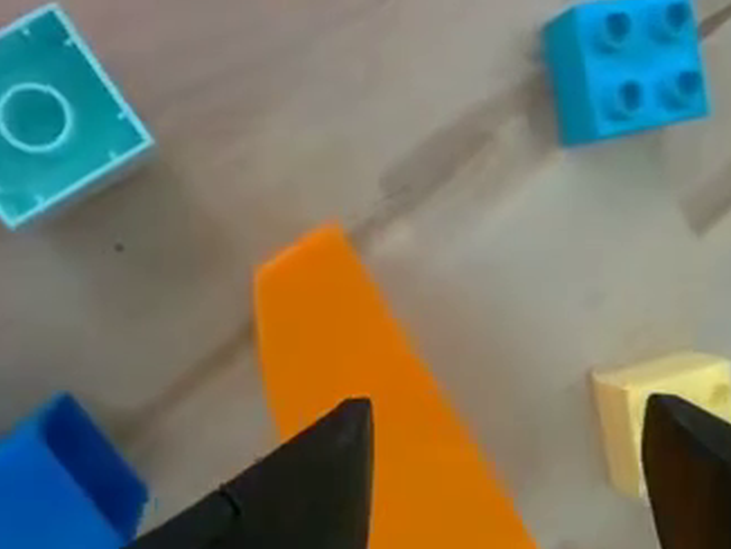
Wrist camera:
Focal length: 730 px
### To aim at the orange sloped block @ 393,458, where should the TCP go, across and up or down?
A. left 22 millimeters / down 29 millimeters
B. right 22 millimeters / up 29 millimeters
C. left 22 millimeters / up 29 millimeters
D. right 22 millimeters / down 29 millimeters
A. left 22 millimeters / down 29 millimeters

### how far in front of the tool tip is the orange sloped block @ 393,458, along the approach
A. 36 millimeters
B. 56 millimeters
A. 36 millimeters

